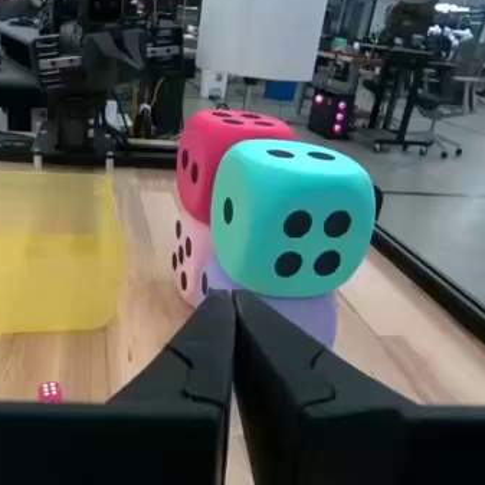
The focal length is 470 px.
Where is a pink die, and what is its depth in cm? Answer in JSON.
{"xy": [216, 130], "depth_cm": 33.9}
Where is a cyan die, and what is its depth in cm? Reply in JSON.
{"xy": [292, 196], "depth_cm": 25.4}
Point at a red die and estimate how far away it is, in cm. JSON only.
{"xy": [49, 389], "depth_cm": 30.1}
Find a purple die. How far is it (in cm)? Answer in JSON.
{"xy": [311, 313], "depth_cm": 29.5}
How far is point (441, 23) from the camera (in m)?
4.51
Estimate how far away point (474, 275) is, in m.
2.36
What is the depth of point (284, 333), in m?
0.08
